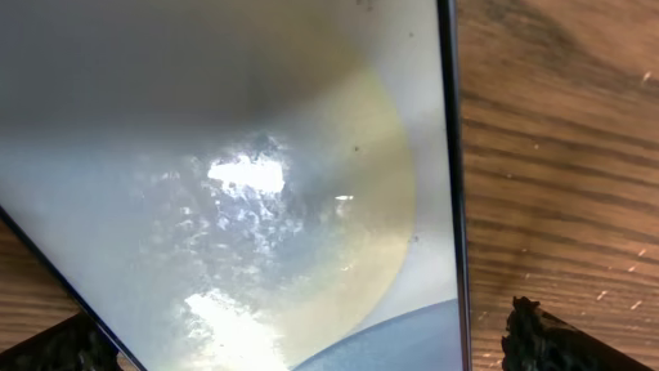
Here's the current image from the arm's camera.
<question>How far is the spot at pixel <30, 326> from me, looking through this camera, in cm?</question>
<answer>9.5 cm</answer>
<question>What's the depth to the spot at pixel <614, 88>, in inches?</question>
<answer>2.9 in</answer>
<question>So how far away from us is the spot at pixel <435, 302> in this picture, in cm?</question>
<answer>10.3 cm</answer>
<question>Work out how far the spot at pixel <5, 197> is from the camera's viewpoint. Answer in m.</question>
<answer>0.074 m</answer>
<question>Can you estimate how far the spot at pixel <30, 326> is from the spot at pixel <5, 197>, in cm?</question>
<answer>3.9 cm</answer>
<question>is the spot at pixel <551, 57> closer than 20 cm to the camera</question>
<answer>Yes</answer>
